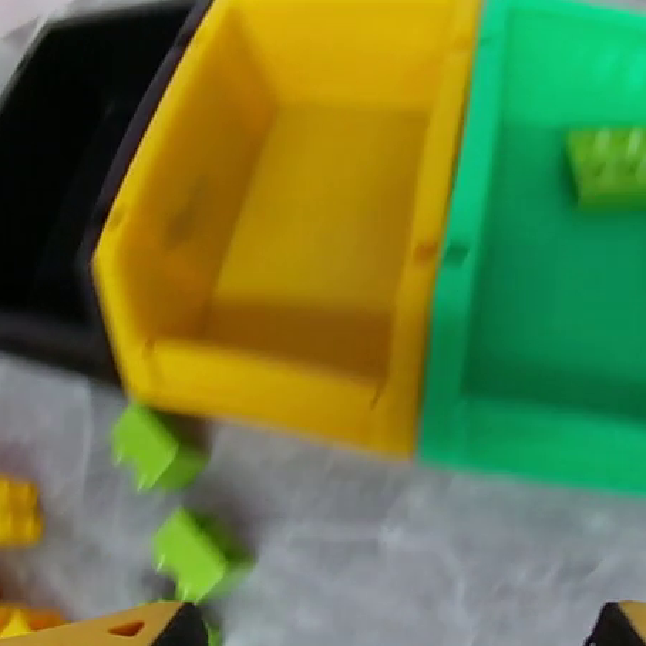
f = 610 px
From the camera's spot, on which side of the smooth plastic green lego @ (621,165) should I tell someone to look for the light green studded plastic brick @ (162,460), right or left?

Left.

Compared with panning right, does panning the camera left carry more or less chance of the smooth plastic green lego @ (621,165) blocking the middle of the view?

Less.

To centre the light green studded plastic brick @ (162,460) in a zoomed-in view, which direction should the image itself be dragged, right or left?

Right.

